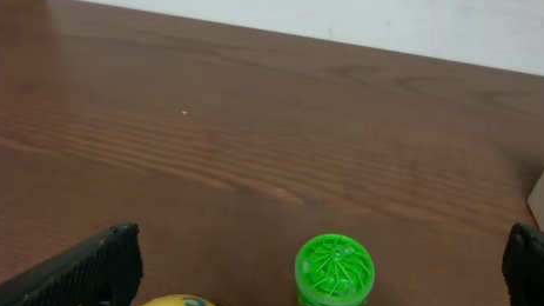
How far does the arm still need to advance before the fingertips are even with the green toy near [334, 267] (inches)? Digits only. 4.0
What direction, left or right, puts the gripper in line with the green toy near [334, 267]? right
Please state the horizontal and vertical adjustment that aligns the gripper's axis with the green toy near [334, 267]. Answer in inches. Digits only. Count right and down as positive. [0.4, 4.8]
